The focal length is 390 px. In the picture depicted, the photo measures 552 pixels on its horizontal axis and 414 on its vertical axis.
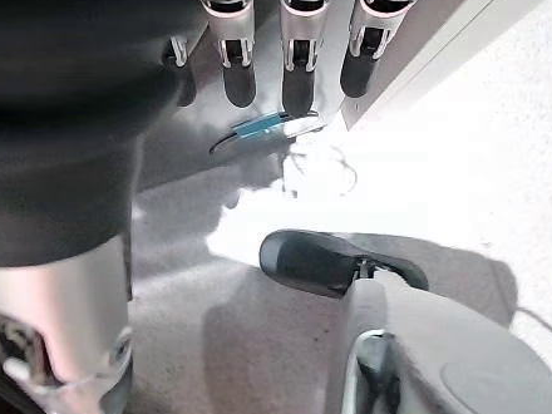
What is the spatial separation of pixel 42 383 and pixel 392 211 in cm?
52.6

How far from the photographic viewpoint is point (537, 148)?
562 mm

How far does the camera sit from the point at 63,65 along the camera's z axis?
0.05 metres

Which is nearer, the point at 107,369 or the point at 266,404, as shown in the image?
the point at 107,369

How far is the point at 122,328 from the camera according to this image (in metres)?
0.09

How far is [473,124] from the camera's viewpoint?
564mm

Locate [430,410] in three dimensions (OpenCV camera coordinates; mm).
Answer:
(51, 68, 138)

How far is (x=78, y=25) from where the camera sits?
0.05 m

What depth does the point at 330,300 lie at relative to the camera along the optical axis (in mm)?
557

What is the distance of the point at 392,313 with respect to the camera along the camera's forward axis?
8.75 inches

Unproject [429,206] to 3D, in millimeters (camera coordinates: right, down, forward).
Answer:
(209, -1, 560)

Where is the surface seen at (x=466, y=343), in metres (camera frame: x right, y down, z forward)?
(0.088, 0.064, 0.194)

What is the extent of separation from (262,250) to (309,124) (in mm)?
182

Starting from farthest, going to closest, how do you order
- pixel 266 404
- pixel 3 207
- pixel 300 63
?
pixel 266 404, pixel 300 63, pixel 3 207

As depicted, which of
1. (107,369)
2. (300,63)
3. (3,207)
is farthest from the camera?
(300,63)

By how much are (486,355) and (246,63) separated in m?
0.17

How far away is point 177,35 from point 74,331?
0.191ft

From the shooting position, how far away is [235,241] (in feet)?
1.86

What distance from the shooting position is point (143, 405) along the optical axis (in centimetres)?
55.9

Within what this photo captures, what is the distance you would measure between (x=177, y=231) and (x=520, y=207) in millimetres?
472

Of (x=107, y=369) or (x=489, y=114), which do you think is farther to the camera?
(x=489, y=114)

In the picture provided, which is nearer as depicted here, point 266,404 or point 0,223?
point 0,223

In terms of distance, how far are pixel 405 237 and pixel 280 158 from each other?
0.20m
